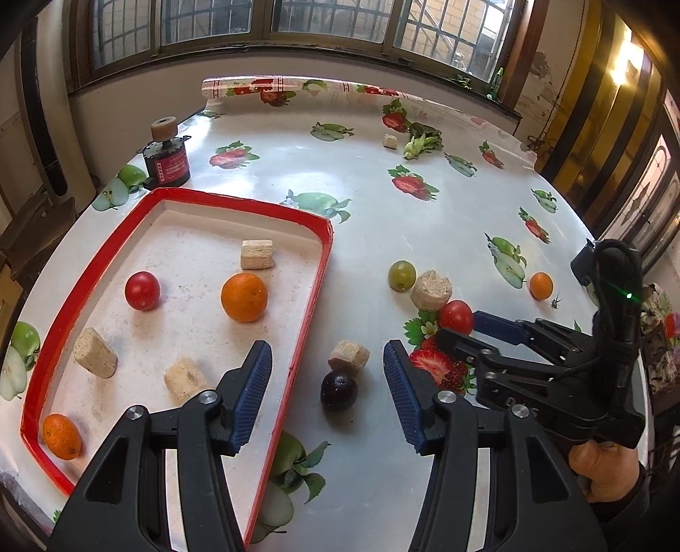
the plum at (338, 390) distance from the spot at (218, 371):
8.6 cm.
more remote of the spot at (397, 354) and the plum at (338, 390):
The plum at (338, 390).
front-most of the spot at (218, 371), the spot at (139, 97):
The spot at (218, 371).
